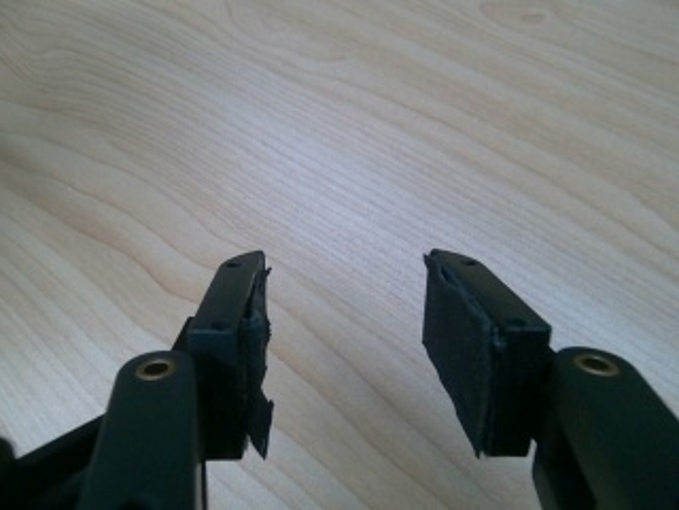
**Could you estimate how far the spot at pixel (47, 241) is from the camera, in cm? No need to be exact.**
I'd say 18 centimetres.

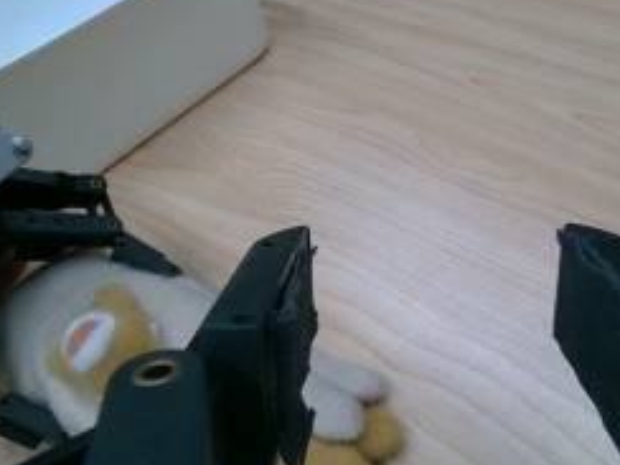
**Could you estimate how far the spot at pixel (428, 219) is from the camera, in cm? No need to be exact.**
I'd say 29 centimetres.

